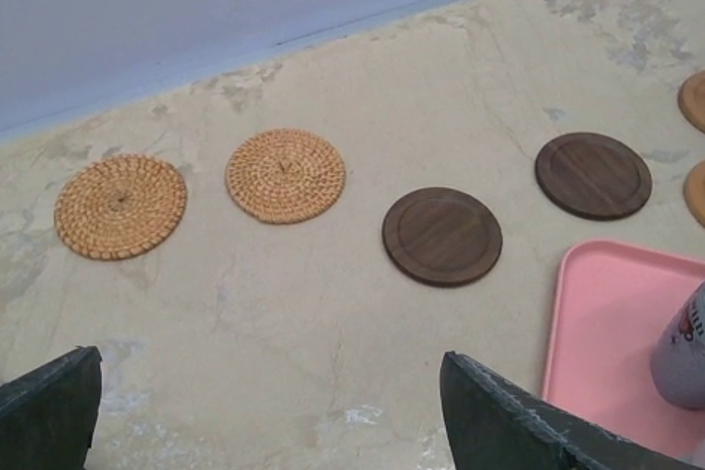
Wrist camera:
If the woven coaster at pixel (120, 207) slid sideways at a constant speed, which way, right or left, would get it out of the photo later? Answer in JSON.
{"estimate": "right"}
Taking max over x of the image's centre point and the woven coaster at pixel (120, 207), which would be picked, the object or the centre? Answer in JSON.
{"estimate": "the centre"}
